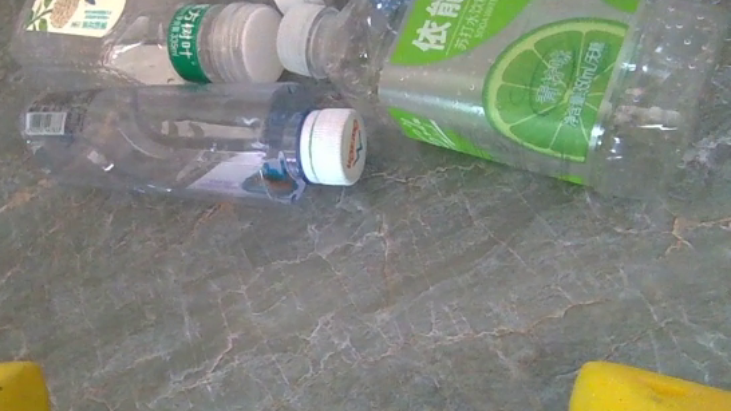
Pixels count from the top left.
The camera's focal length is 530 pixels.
Q1. Would you agree or disagree with calling it a mistake to say the lime-labelled bottle seen at (572, 86) is left of the gripper from the camera's view?
A) agree
B) disagree
A1. A

Q2. If someone behind the camera can't find the lime-labelled bottle seen at (572, 86), should I say check to the right or left of the blue-labelled bottle seen at (226, 141)?
A) right
B) left
A2. A

